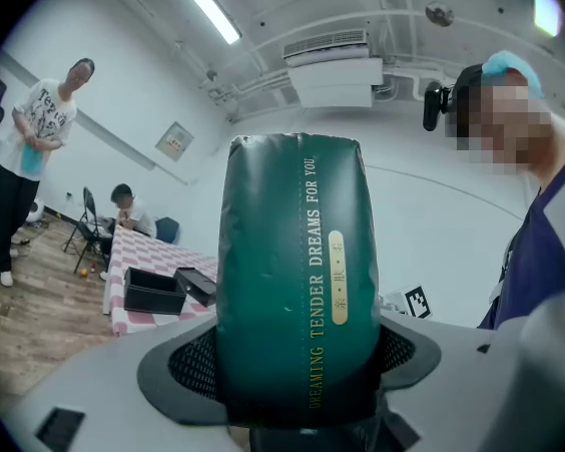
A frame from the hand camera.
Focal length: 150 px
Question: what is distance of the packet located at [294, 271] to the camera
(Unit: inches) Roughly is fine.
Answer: Roughly 3 in from the viewpoint.

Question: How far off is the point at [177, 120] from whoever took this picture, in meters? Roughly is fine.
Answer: The depth is 2.06 m.

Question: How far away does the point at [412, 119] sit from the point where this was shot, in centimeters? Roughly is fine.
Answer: That's 110 cm.

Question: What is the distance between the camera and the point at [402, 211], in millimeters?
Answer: Depth: 914 mm.

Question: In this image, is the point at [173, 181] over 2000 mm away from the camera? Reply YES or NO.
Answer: YES

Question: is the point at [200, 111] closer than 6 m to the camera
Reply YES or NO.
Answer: YES

